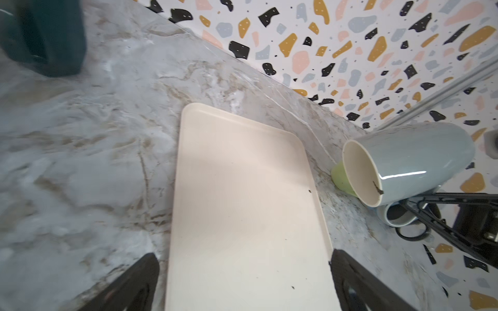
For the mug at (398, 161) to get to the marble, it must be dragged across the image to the left.
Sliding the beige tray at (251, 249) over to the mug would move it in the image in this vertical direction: up.
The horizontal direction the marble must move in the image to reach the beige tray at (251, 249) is right.
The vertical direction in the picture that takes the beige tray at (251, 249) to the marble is up.
